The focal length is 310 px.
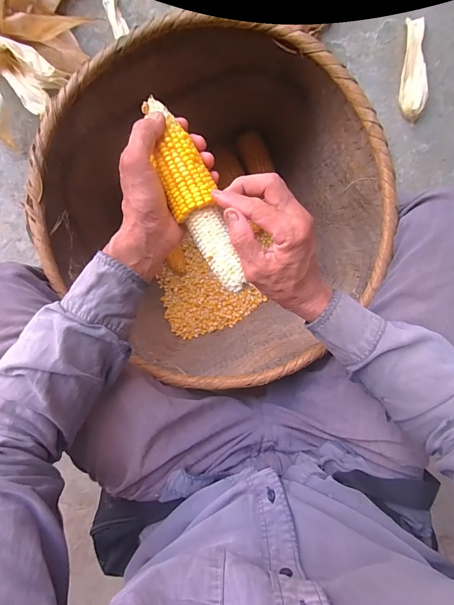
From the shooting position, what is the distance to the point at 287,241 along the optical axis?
0.946ft

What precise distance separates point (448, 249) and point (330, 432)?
0.261 m

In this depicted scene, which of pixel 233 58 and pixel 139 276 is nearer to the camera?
pixel 139 276

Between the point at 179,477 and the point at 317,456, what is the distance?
174 millimetres

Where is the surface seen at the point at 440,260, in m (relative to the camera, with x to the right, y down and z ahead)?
(0.230, -0.045, 0.338)

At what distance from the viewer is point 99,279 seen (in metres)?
0.292

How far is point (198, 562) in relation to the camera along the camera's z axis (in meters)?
0.237

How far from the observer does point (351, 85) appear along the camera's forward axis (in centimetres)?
38.1

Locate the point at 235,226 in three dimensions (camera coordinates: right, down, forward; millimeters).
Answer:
(8, -73, 298)

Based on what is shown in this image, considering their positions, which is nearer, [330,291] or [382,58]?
[330,291]

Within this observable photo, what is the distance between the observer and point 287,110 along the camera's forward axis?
0.640 metres

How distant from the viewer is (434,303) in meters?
0.349

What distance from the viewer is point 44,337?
0.285 m

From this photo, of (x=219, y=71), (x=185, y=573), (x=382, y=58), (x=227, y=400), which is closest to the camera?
(x=185, y=573)

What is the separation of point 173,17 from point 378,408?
0.534 metres

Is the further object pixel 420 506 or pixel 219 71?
pixel 219 71

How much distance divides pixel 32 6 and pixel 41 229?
664 mm

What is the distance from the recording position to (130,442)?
0.361m

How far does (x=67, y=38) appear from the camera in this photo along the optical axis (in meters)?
0.695

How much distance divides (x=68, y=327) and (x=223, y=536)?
0.810ft

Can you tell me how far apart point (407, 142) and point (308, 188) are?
0.352 metres

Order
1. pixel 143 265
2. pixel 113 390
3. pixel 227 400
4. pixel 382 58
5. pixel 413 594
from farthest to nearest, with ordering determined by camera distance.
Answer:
pixel 382 58
pixel 227 400
pixel 113 390
pixel 143 265
pixel 413 594

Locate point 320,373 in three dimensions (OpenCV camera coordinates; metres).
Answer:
(0.133, 0.100, 0.445)
